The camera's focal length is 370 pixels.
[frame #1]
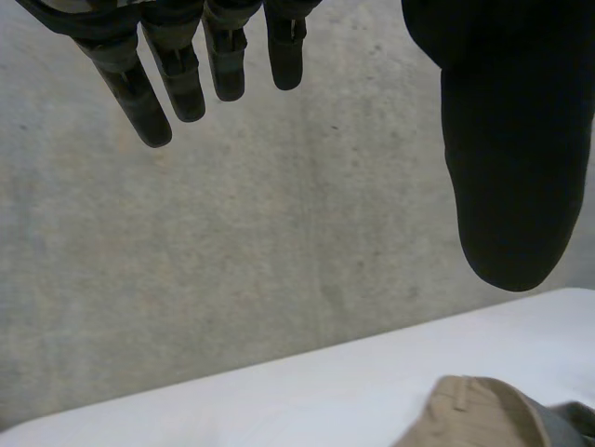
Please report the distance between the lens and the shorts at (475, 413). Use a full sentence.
The shorts at (475, 413) have a depth from the camera of 43.0 cm.
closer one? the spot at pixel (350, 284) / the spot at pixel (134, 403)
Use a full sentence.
Between the spot at pixel (134, 403) and the spot at pixel (350, 284), the nearer to the camera turns out to be the spot at pixel (134, 403).
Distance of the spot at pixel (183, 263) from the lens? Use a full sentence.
The spot at pixel (183, 263) appears at a camera distance of 64.8 cm.
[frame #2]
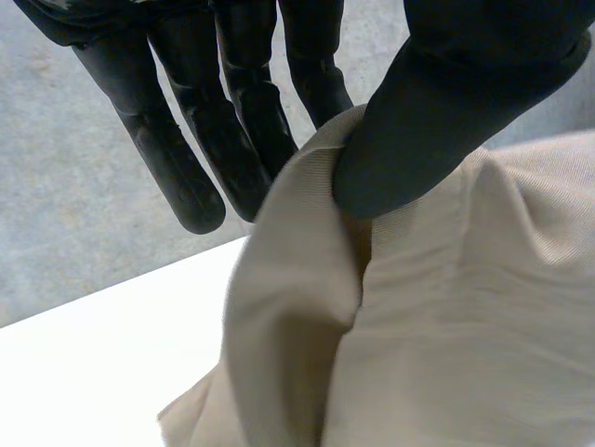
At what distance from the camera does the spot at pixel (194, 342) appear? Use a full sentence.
The spot at pixel (194, 342) has a depth from the camera of 46.9 cm.
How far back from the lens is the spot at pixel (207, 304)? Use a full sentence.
The range from the camera to the spot at pixel (207, 304) is 55.5 cm.
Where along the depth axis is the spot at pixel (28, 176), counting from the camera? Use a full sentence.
The spot at pixel (28, 176) is at a depth of 63.2 cm.
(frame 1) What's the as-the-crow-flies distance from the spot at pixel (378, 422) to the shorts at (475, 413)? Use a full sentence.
The spot at pixel (378, 422) and the shorts at (475, 413) are 12.0 cm apart.
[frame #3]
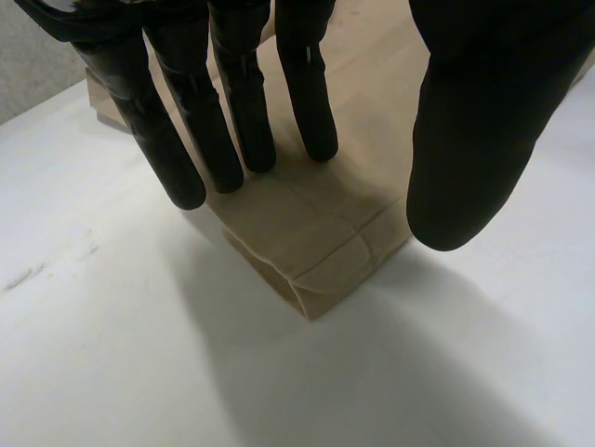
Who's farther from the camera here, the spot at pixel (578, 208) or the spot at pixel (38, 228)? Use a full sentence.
Between the spot at pixel (578, 208) and the spot at pixel (38, 228), the more distant from the lens is the spot at pixel (38, 228).
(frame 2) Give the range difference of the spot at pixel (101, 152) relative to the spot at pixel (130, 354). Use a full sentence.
The camera's distance to the spot at pixel (101, 152) is greater than its distance to the spot at pixel (130, 354) by 19.2 cm.
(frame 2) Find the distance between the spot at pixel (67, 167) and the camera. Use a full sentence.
The spot at pixel (67, 167) has a depth from the camera of 65.2 cm.
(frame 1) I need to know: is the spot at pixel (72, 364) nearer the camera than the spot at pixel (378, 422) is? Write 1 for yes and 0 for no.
0
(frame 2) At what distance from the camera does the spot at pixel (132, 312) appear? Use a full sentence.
From the lens, the spot at pixel (132, 312) is about 58.9 cm away.
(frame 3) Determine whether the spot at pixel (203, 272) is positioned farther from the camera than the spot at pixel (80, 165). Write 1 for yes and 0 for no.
0
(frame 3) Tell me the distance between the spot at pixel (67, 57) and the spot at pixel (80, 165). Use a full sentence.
The segment joining the spot at pixel (67, 57) and the spot at pixel (80, 165) has a length of 44.9 cm.
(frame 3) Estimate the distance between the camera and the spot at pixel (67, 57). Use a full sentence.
Along the camera's viewing axis, the spot at pixel (67, 57) is 64.3 cm out.
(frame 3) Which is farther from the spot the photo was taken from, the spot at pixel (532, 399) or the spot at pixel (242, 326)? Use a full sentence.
Comparing the spot at pixel (242, 326) and the spot at pixel (532, 399), the more distant object is the spot at pixel (242, 326).
